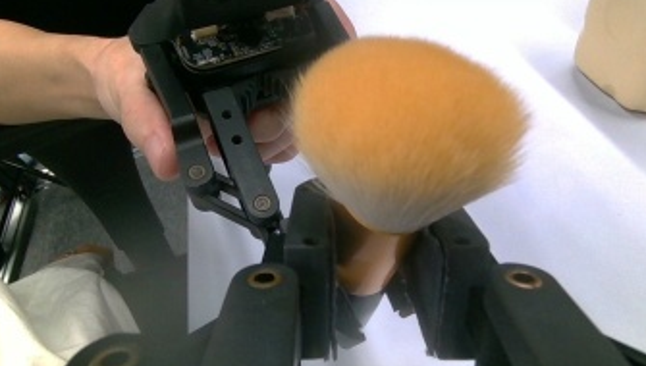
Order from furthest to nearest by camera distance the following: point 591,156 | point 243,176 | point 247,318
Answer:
point 591,156 > point 243,176 > point 247,318

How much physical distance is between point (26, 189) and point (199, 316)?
1418mm

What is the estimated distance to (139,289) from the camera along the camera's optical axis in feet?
1.35

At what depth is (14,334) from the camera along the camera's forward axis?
0.29 m

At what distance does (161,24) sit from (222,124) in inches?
1.81

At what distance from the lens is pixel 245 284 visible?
0.07 metres

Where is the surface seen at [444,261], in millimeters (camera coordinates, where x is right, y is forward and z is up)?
(22, 75, -14)

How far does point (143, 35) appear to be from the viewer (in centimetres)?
15.0

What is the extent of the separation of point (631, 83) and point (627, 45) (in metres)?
0.03

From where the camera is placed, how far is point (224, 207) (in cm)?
13.6

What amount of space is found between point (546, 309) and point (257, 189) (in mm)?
91

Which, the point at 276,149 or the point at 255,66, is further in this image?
the point at 276,149

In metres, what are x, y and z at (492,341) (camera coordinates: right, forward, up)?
(0.029, 0.070, -0.027)

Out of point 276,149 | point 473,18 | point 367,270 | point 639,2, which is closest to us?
point 367,270

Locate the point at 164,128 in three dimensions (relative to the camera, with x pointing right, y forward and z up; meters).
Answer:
(-0.056, 0.149, 0.019)

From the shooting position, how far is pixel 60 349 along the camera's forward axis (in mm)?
303

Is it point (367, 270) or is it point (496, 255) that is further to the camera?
point (496, 255)

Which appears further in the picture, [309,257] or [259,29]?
[259,29]

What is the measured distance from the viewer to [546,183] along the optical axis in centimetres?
26.8

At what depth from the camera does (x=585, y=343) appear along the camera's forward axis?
5.4cm

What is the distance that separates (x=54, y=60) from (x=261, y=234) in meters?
0.21

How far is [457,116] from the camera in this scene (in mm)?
61

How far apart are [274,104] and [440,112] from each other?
0.13m
